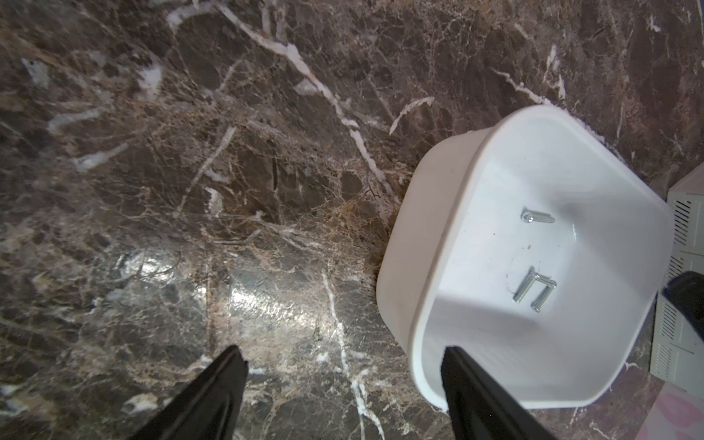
[request] How much deeper does point x=421, y=277 sit in the image than point x=459, y=413?
[reply] 3.9 cm
[request] Estimate the distance between the camera and point x=142, y=54.
[reply] 11.4 cm
[request] Is point x=101, y=294 at less than 5.9 cm from the camera? Return a boolean.
[reply] false
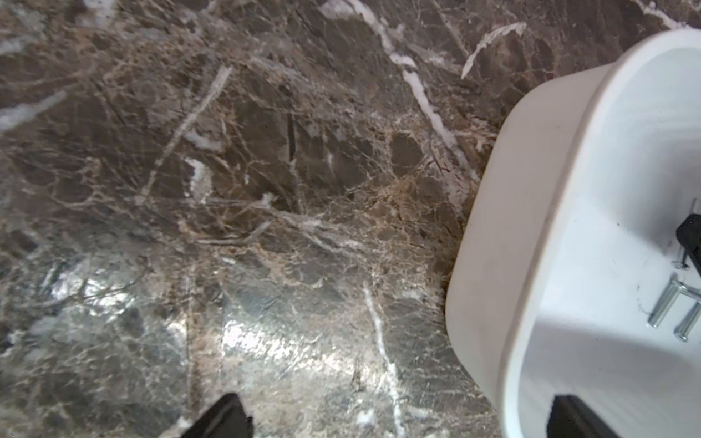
[request] How much deeper does point x=403, y=428 sit in the image than point x=107, y=300?
[reply] 4.5 cm
[request] Estimate the distance between the camera and point x=263, y=246.
[reply] 15.4 cm
[request] Is point x=673, y=40 at less than 20 cm from the camera? Return a boolean.
[reply] true
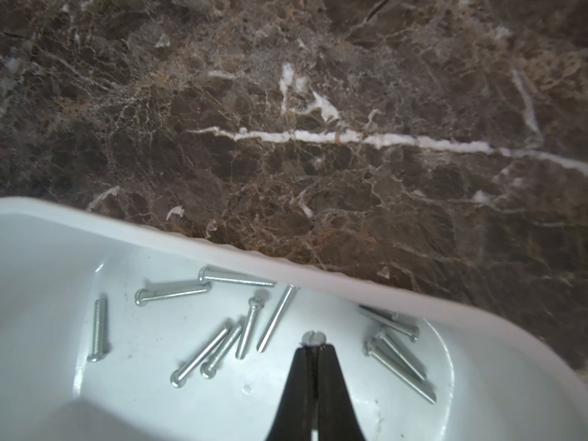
[request] Estimate the distance between the camera and point x=303, y=384.
[reply] 7.3 cm
[request] Is point x=587, y=108 at less than 6.2 cm from the camera? Return a boolean.
[reply] false
